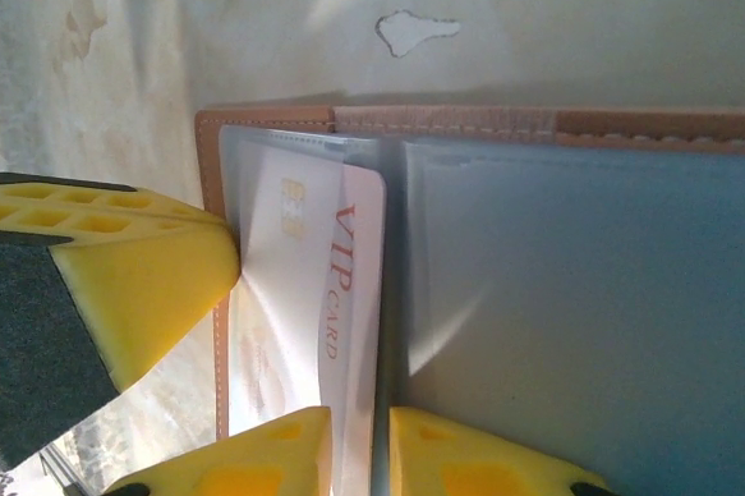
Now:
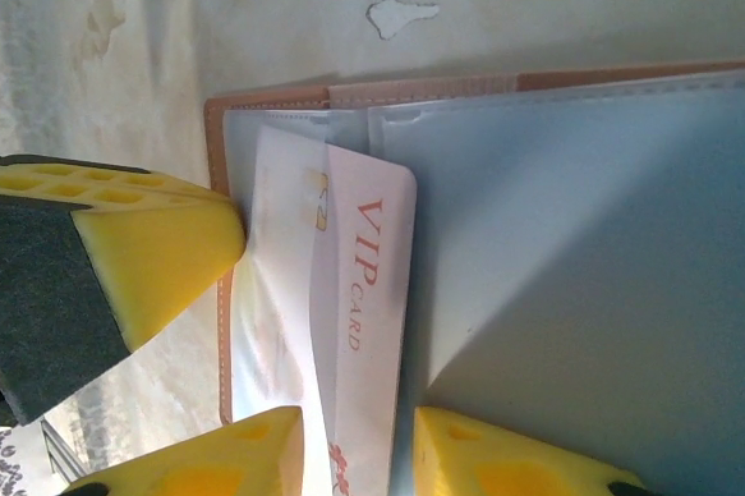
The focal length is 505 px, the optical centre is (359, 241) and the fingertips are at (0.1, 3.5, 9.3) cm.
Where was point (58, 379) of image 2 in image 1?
[41, 422]
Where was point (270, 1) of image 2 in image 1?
[266, 9]
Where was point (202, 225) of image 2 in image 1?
[194, 252]
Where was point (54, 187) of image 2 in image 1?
[30, 214]
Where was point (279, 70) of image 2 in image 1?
[277, 84]
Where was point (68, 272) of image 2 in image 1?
[48, 312]
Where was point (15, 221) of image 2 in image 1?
out of view
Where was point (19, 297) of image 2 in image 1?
out of view
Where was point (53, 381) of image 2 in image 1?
[35, 425]
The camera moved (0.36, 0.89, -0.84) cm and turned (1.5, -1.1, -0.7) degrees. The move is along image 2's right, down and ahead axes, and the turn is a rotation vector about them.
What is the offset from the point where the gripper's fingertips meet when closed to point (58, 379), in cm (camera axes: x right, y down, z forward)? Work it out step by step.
In image 1: (41, 422)
Lens distortion: small
With the camera's turn undone = (41, 422) rotated by (-1.5, 1.1, 0.7) degrees = (49, 431)
Shift in y = 431 - 379 = 52 px
Pixels from centre = 431 - 241 = 190 px
Depth = (focal length * move down - pixels from centre * move ahead) / shift = (505 * 0.89 - 190 * (-0.84)) / 52 = (449.45 - (-159.6)) / 52 = 609.05 / 52 = 11.7 cm
Right of the camera = (x - centre x) * depth / focal length = (58 - 359) * 11.7 / 505 = -7.0 cm
Down from the camera = (y - centre y) * depth / focal length = (379 - 241) * 11.7 / 505 = 3.2 cm
From the fingertips = (right, down, depth) - fingertips = (-7.0, 3.2, 11.7) - (0.1, 3.5, 9.3) = (-7.1, -0.3, 2.4) cm
Between the fingers? no
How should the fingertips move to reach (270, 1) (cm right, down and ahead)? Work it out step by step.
In image 1: (266, 9)
Lens distortion: small
With the camera's turn undone = (266, 9) rotated by (-1.5, 1.1, 0.7) degrees = (280, 25)
Shift in y = 25 - 1 = 24 px
Pixels from centre = 25 - 241 = -216 px
Depth = (focal length * move down - pixels from centre * move ahead) / shift = (505 * 0.89 - (-216) * (-0.84)) / 24 = (449.45 - 181.44) / 24 = 268.01 / 24 = 11.2 cm
Right of the camera = (x - centre x) * depth / focal length = (270 - 359) * 11.2 / 505 = -2.0 cm
Down from the camera = (y - centre y) * depth / focal length = (1 - 241) * 11.2 / 505 = -5.3 cm
From the fingertips = (right, down, depth) - fingertips = (-2.0, -5.3, 11.2) - (0.1, 3.5, 9.3) = (-2.1, -8.8, 1.9) cm
Between the fingers? no
